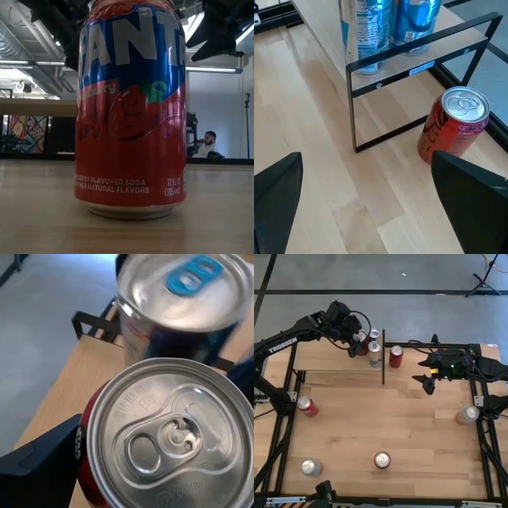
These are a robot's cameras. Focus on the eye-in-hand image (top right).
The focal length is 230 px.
[request] Guess how far the bench at [402, 186] is from the lens. Round it.
[reply] The bench at [402, 186] sits about 35cm away.
[request] Depth of the spot at pixel [281, 43] from the viewer? Round it.
[reply] Around 53cm.
[request] Relative to the spot at pixel [293, 34], how far back does the spot at pixel [503, 92] sit? Round it.
[reply] The gap is 108cm.
